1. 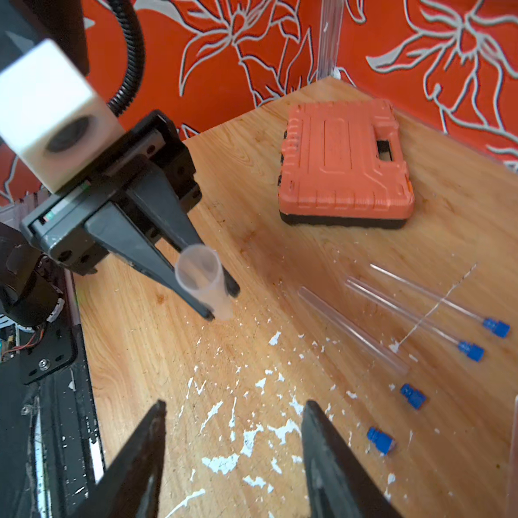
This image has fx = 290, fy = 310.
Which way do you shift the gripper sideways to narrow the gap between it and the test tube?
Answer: right
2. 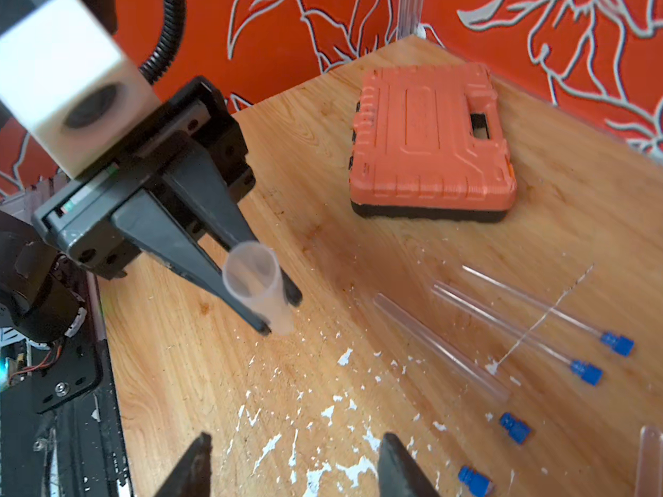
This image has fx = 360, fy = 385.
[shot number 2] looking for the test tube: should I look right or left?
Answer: right
